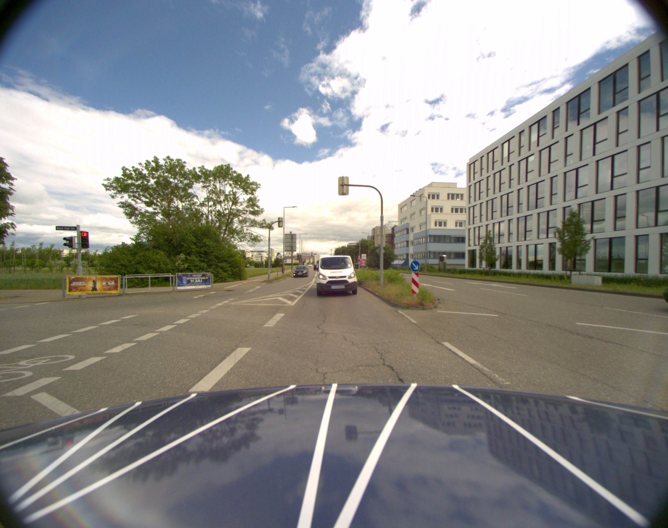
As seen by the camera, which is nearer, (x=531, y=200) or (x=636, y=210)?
(x=636, y=210)

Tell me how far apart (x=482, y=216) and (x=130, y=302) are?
137ft

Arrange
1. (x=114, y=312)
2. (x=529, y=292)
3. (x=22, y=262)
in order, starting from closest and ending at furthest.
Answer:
(x=114, y=312), (x=529, y=292), (x=22, y=262)

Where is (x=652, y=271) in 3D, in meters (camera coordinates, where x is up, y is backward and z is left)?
(-0.35, -17.50, -23.68)

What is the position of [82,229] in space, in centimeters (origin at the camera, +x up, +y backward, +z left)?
(178, -1136, 1225)

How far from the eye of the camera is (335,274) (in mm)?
10825

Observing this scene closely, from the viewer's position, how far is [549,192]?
25.3 m

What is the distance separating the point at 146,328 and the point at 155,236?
49.7 ft

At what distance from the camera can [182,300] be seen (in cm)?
1128

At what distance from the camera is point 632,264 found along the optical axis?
18680mm

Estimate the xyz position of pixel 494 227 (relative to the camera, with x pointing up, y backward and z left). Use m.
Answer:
(5.50, -33.29, -22.65)

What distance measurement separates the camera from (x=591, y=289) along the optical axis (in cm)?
1101

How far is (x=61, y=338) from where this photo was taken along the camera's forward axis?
5.69 meters

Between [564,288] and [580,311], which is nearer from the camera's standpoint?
[580,311]

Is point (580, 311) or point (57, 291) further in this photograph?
point (57, 291)

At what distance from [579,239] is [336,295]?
20.0m

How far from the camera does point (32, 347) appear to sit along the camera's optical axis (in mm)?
5080

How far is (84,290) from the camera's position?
11137mm

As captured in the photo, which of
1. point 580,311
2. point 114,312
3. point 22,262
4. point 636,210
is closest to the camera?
point 580,311

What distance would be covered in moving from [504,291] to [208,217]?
26.0m

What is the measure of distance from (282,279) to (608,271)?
95.2 ft

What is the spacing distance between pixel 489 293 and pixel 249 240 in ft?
95.1

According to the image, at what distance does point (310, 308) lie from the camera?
29.3 ft
